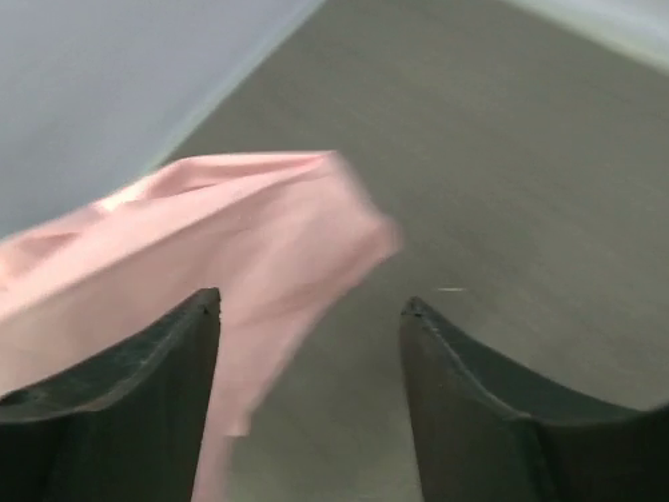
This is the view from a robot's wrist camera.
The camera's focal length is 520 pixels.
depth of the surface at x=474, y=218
22.0 inches.
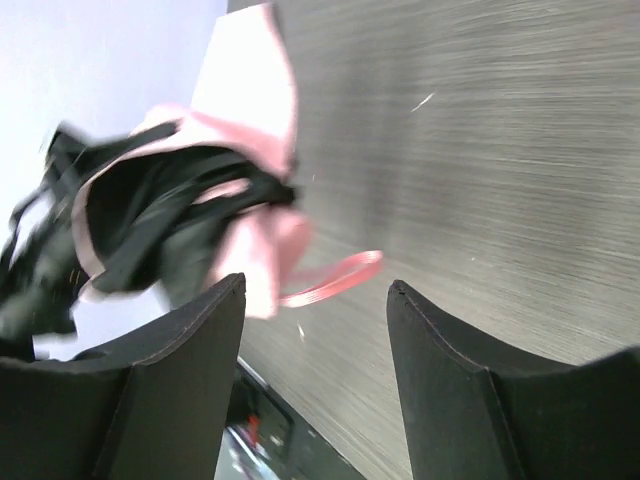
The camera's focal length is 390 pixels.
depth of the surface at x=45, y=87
22.2 inches.
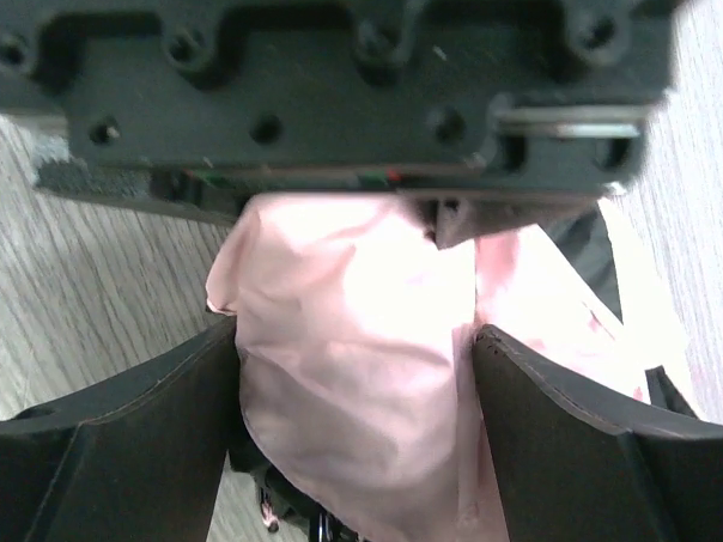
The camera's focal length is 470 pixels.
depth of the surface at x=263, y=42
2.0 inches.
